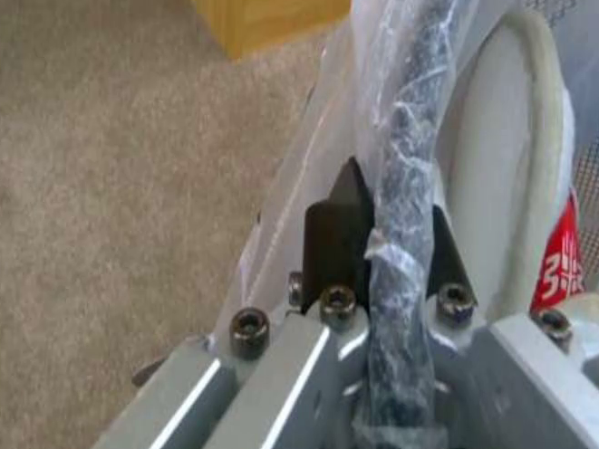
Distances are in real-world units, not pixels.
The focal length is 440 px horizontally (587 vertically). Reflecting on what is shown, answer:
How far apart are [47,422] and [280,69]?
42.9 cm

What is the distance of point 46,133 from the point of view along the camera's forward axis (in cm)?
51.8

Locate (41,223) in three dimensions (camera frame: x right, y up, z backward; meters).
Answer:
(-0.264, 0.002, -0.466)

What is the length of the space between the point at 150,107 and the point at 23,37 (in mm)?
188

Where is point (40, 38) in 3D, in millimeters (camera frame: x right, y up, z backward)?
(-338, 184, -585)

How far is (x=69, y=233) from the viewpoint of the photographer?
46.5 cm

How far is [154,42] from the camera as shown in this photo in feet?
2.02

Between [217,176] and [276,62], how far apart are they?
188mm

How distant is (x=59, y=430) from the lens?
381 millimetres

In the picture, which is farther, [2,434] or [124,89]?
[124,89]

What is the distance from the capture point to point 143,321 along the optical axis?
435 millimetres

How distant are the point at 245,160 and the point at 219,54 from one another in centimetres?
15.4

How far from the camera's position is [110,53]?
1.948 feet

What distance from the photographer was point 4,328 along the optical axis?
1.355 feet

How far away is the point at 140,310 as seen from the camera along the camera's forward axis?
1.440ft

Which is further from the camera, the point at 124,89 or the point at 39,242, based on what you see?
the point at 124,89

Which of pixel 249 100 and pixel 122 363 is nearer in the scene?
pixel 122 363

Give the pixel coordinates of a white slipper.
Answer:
(509, 167)
